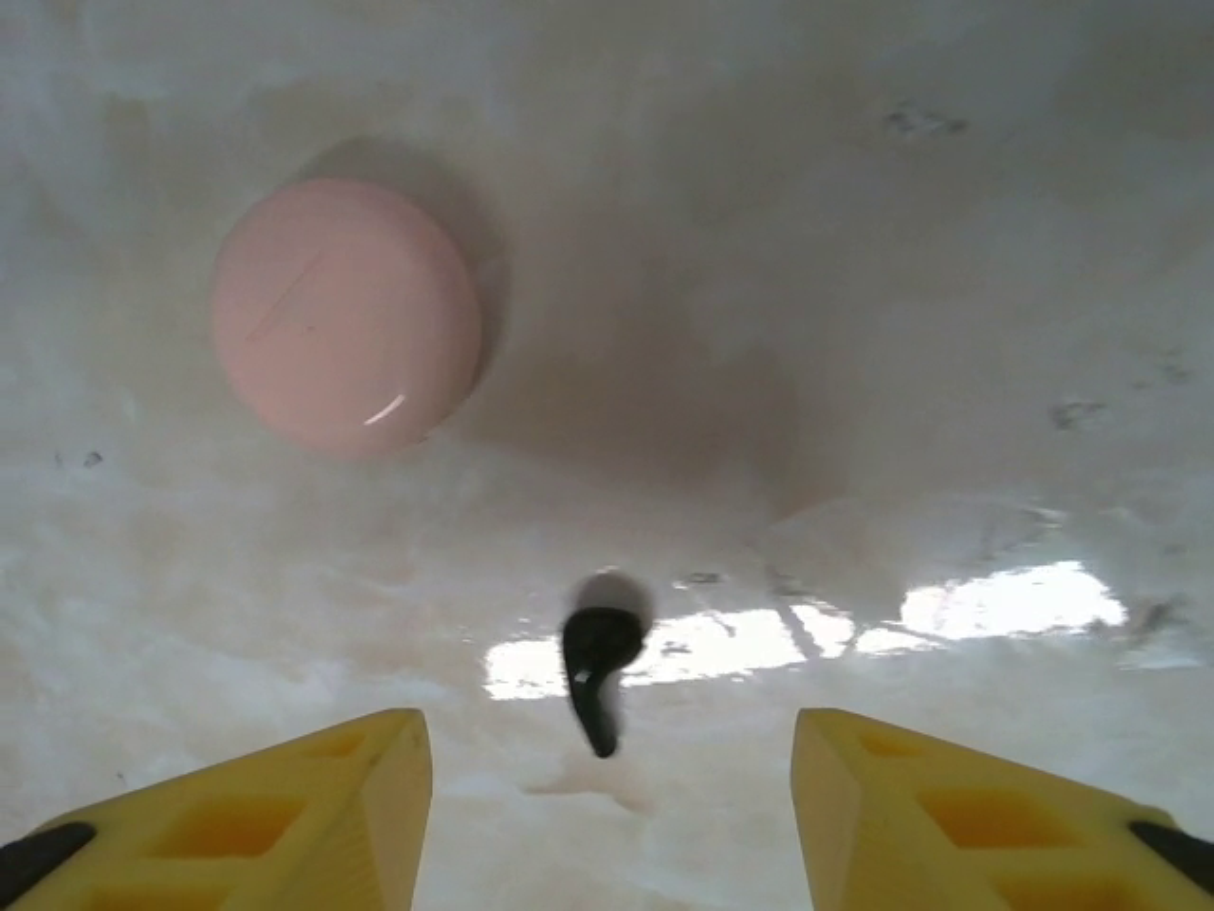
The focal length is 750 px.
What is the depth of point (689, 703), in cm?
14.7
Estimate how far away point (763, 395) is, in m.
0.132
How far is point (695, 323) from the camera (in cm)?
13.2
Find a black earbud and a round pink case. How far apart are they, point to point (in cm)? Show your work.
Black earbud: pixel (596, 669), depth ≈ 13.9 cm
Round pink case: pixel (344, 314), depth ≈ 12.4 cm
Gap in the image plane ≈ 7.6 cm
Depth gap = 13.9 - 12.4 = 1.5 cm
Distance = sqrt(gap in the image plane^2 + depth gap^2) = sqrt(7.6^2 + 1.5^2) = 7.7 cm
